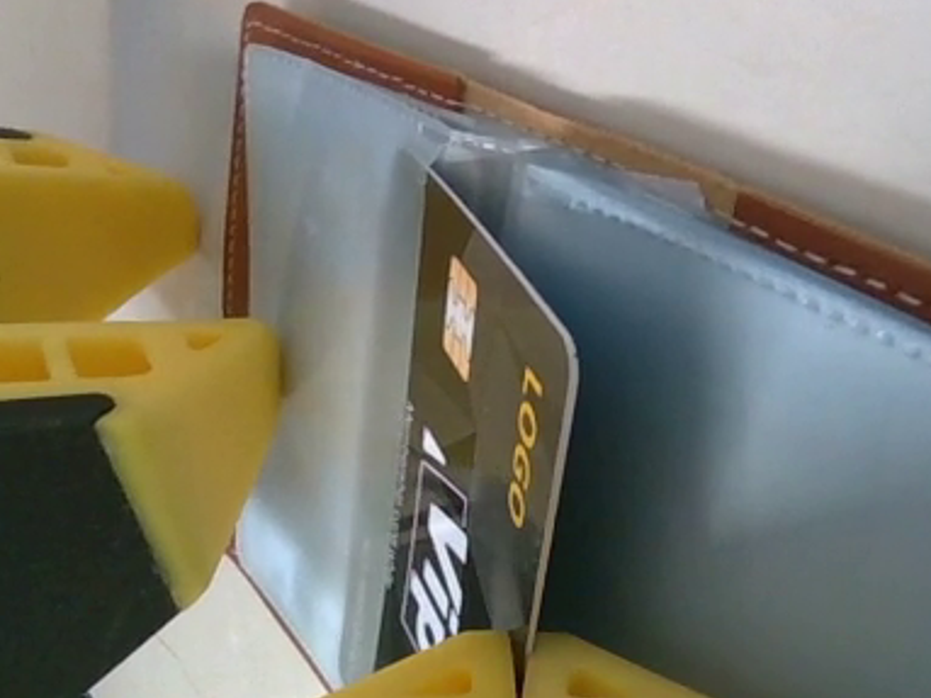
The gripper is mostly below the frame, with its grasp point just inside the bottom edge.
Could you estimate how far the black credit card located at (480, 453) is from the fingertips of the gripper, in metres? Around 0.023 m to the black credit card located at (480, 453).
